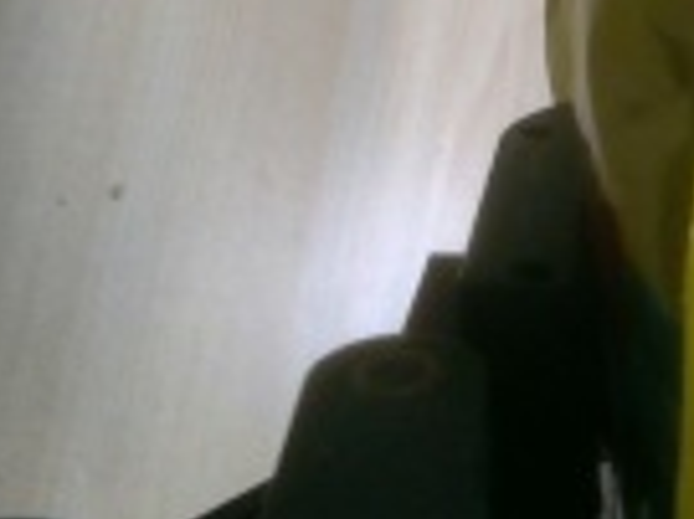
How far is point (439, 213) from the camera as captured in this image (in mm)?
284

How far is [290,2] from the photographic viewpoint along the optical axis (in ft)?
0.760

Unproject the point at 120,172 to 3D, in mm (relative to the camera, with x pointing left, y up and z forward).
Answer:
(36, 15, 201)

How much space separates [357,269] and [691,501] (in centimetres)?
19.8

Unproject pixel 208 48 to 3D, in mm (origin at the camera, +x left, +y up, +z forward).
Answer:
(24, 39, 214)

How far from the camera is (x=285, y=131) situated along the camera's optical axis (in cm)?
23.4

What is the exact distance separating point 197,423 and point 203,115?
56mm

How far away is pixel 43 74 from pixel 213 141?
0.126 feet

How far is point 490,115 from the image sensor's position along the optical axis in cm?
30.1

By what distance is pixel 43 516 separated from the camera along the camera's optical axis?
197 mm

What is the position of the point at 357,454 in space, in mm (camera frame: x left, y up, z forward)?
(-1, -11, 68)

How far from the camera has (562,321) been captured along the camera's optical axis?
7.5 centimetres

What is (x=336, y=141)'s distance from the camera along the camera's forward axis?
0.815 feet

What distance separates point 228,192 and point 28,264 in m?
0.044

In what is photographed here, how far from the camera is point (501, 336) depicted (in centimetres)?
7.6

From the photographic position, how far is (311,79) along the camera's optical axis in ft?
0.783
